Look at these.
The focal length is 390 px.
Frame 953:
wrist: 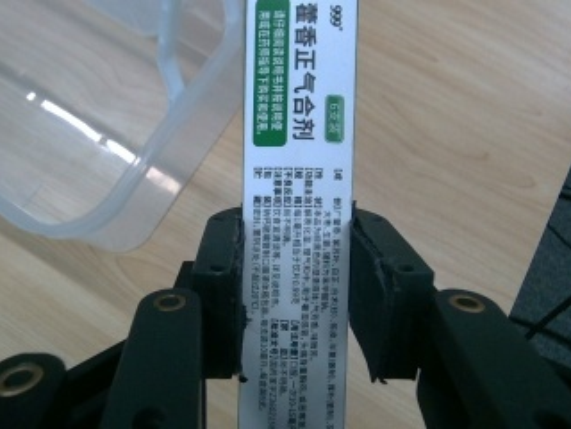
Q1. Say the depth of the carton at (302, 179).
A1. 3.8 inches

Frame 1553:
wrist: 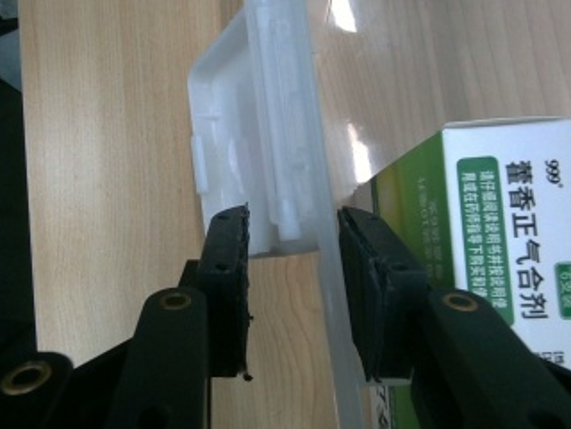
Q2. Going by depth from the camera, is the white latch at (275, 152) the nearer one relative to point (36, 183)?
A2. yes

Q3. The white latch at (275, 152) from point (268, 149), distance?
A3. 0.1 inches

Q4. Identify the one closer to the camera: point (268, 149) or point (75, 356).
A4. point (268, 149)

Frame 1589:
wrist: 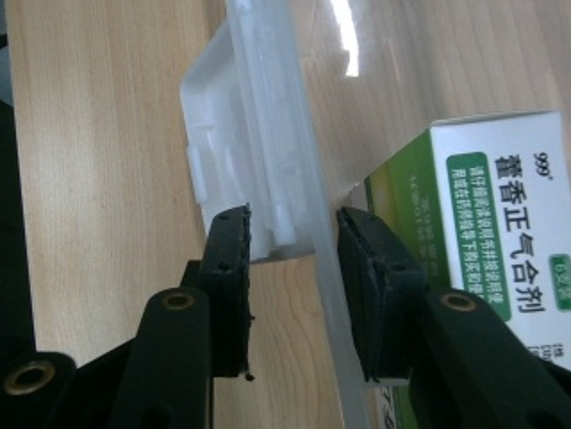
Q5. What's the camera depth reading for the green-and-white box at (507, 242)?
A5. 3.4 inches

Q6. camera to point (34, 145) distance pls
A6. 7.2 inches

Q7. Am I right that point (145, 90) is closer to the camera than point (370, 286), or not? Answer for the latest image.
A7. no

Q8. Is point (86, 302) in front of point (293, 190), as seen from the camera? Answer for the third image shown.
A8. no

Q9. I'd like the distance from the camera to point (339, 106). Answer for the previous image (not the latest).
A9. 7.4 inches

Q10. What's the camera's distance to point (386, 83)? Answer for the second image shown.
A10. 7.5 inches

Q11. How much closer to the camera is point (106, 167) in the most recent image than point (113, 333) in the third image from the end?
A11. 3.1 inches

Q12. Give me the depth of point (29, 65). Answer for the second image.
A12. 7.3 inches

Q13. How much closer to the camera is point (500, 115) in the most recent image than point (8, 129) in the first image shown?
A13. 7.8 inches

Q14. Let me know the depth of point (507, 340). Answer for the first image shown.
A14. 2.5 inches

